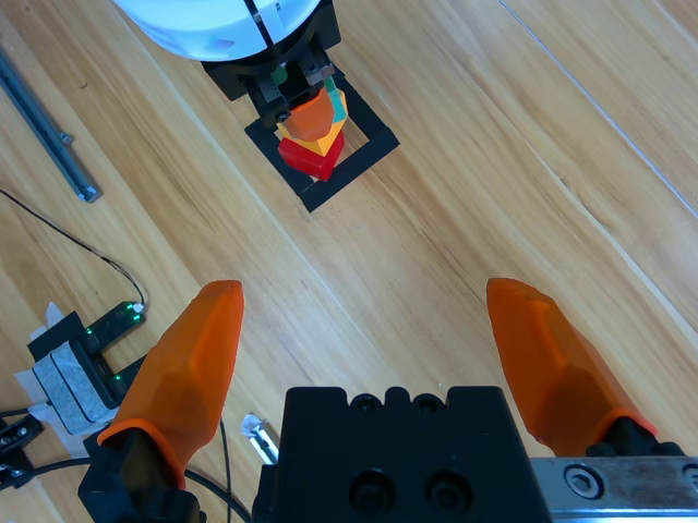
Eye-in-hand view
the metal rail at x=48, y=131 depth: 15.5 in
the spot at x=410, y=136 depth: 15.1 in
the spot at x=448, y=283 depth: 14.6 in
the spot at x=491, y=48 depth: 15.1 in
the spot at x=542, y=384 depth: 4.5 in
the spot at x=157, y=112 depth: 15.9 in
